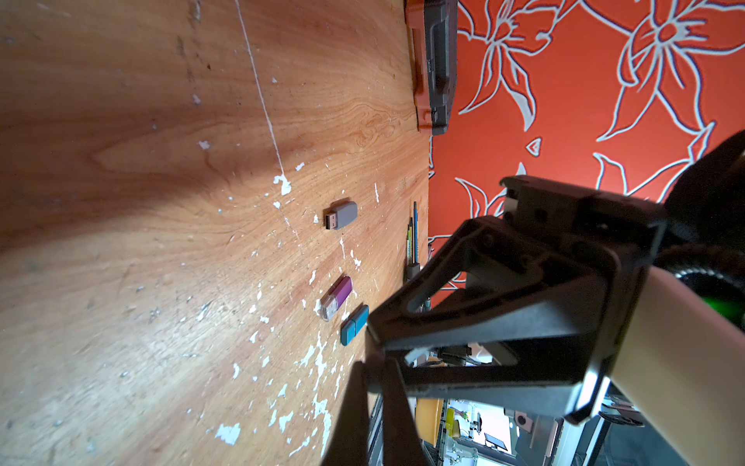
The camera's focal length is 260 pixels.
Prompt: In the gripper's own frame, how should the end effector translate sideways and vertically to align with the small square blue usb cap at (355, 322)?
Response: left by 2.3 cm, down by 12.7 cm

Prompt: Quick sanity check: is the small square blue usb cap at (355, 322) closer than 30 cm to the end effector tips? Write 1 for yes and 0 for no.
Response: 1

